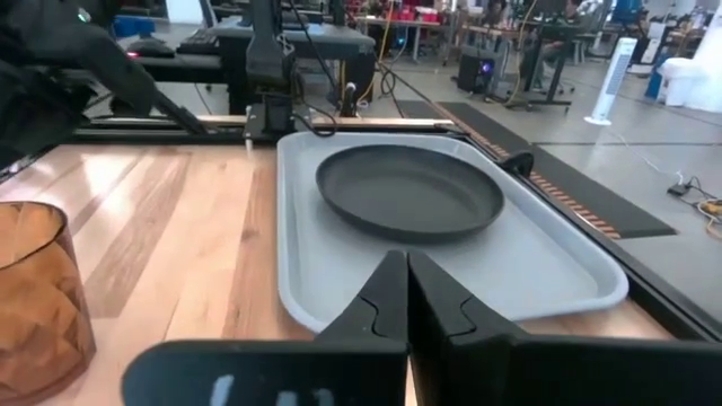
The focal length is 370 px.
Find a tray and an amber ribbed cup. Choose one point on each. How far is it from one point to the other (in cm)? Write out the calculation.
Tray: at (530, 265), depth ≈ 37.6 cm
Amber ribbed cup: at (46, 332), depth ≈ 22.1 cm
Difference across the image ≈ 36.7 cm
Depth difference = 37.6 − 22.1 = 15.5 cm
Straight-line distance = √(difference across the image² + depth difference²) = √(36.7² + 15.5²) = 39.8 cm
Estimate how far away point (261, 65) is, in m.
0.586
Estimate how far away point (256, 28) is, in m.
0.559
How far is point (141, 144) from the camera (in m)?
0.626
